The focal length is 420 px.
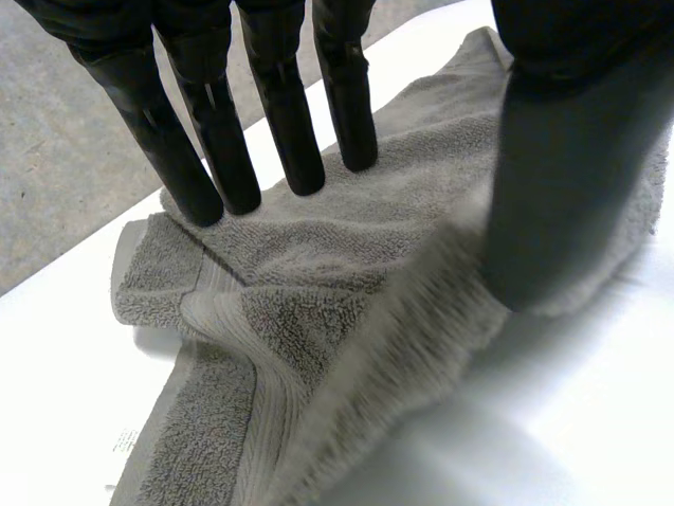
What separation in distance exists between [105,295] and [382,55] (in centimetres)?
63.5

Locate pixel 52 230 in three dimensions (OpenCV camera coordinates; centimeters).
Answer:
(-42.4, -3.4, 61.5)

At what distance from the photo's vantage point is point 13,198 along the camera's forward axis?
0.58 meters

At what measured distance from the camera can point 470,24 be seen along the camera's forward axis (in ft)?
2.47

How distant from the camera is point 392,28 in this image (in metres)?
0.90

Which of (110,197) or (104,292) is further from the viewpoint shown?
(110,197)

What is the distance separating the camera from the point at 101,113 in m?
0.62

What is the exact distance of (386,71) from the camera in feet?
2.32

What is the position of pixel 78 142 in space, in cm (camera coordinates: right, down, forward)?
(-38.2, -16.3, 61.0)

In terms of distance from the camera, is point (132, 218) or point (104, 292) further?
point (132, 218)

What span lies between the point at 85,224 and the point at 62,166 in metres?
0.09

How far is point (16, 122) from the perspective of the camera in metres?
0.56

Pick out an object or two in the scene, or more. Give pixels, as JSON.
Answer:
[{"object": "towel", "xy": [316, 274]}]

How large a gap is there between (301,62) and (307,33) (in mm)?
56

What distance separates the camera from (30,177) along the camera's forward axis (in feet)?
1.92

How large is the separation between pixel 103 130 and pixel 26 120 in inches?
3.64

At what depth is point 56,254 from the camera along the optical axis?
0.62 meters
